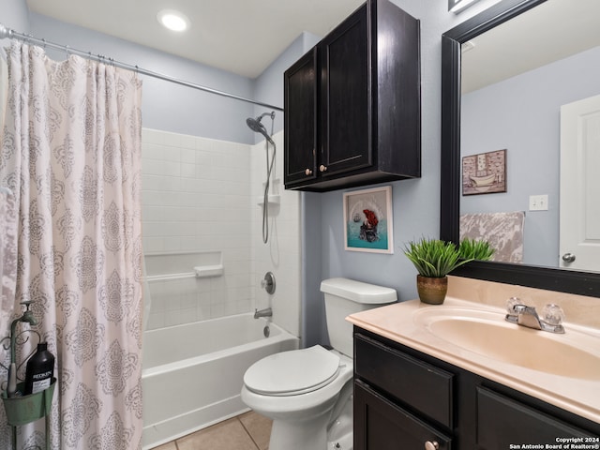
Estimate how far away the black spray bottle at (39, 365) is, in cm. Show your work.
Endpoints: (42, 342), (38, 392)
Real span ≈ 19.7 cm
Span in the image = √((42 - 38)² + (392 - 342)²) = 50 px
Focal length ≈ 270 px
Distance = focal length × real span / span in the image = 270 × 19.7 / 50 = 106.4 cm
